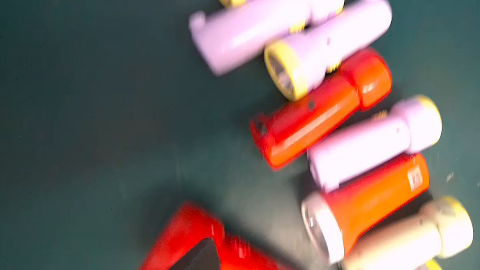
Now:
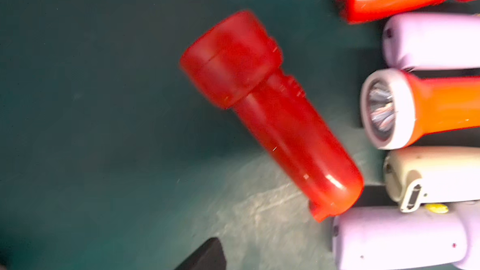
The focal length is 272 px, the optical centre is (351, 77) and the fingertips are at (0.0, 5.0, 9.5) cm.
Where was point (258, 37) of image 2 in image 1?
[202, 224]
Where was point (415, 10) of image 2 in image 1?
[324, 136]
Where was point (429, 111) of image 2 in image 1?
[358, 216]
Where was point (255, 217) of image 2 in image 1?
out of view
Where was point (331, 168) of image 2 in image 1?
out of view
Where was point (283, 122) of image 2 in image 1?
out of view
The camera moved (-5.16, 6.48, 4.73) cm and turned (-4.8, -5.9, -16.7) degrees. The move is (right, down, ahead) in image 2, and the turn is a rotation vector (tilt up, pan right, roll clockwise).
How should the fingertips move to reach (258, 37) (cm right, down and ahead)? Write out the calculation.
In image 1: (202, 224)
Lens distortion: small, but non-square pixels can throw off triangulation
Estimated depth ≈ 13.7 cm
Right of the camera = (x - centre x) * depth / focal length = (258 - 351) * 13.7 / 272 = -4.7 cm
Down from the camera = (y - centre y) * depth / focal length = (37 - 77) * 13.7 / 272 = -2.0 cm
From the fingertips = (right, down, depth) - fingertips = (-4.7, -2.0, 13.7) - (0.0, 5.0, 9.5) = (-4.7, -7.0, 4.2) cm
Between the fingers? no
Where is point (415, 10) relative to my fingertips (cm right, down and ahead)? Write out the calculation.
In image 1: (324, 136)
Lens distortion: small, but non-square pixels can throw off triangulation
Estimated depth ≈ 20.1 cm
Right of the camera ≈ 4.7 cm
Down from the camera ≈ -4.7 cm
From the fingertips = (right, down, depth) - fingertips = (4.7, -4.7, 20.1) - (0.0, 5.0, 9.5) = (4.7, -9.7, 10.6) cm
Between the fingers? no
